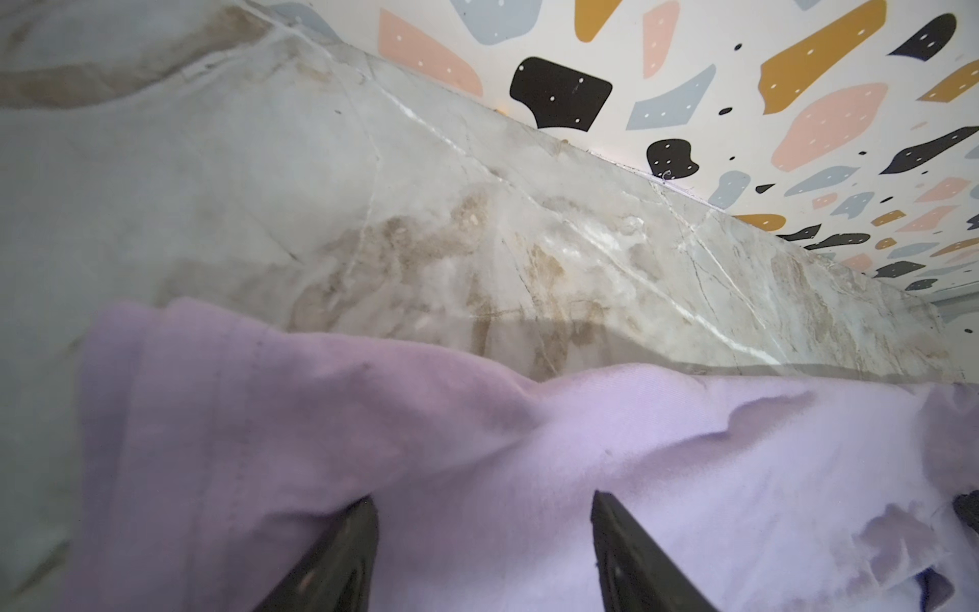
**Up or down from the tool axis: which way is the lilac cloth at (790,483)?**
Move down.

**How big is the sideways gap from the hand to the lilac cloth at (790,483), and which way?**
Roughly 17.9 centimeters right.

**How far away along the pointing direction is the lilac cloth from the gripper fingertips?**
Close to 7.5 centimeters.

